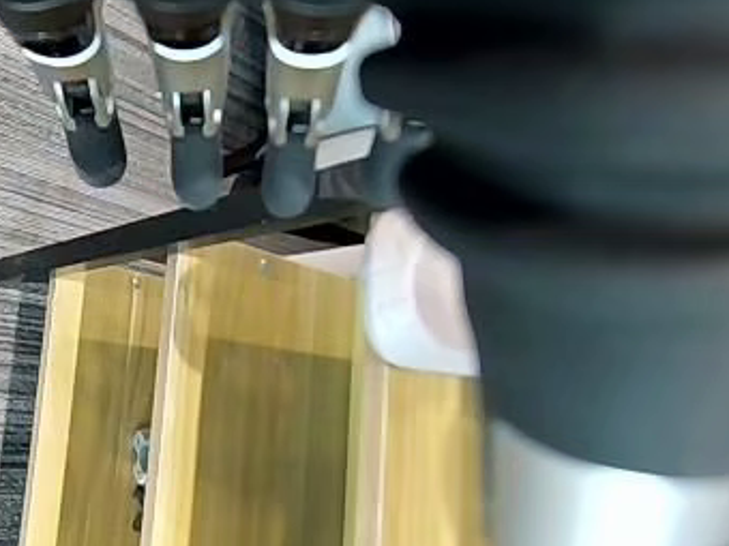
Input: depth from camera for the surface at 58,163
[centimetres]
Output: Roughly 71.9 centimetres from the viewpoint.
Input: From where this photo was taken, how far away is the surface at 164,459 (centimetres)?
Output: I'd estimate 46.2 centimetres.
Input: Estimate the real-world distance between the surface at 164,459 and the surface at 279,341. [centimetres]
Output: Straight line: 14.5 centimetres.
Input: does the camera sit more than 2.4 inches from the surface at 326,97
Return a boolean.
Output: true
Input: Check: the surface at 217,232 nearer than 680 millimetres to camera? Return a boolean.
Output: true
